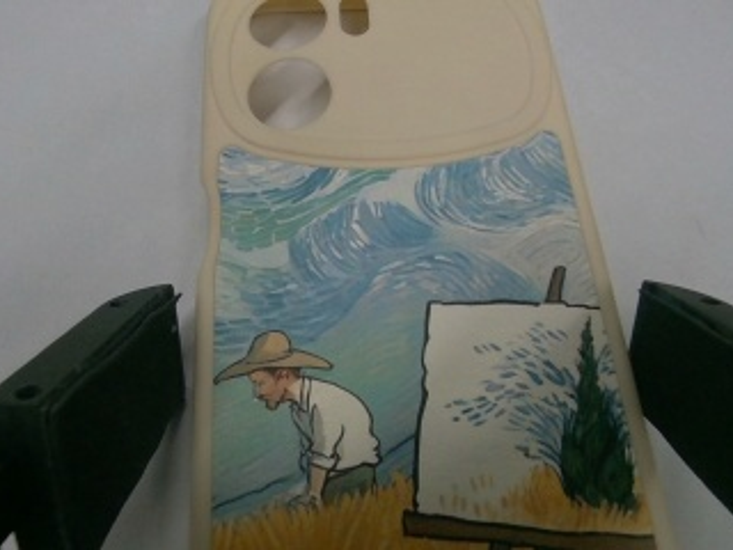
The camera is separated from point <626, 136> by 12.4 centimeters.
The range from the camera to point <642, 436> is 8.0 centimeters.
Between point <200, 189> and point <356, 491>, the one that comes first in depth is point <356, 491>.
Of the pair point <152, 393> and point <140, 106>, the one farther out is point <140, 106>.
In camera coordinates, point <546, 255> has a depth of 9.8 centimeters.
Measured point to point, point <200, 189> and point <642, 436> are 10.0 centimeters apart.
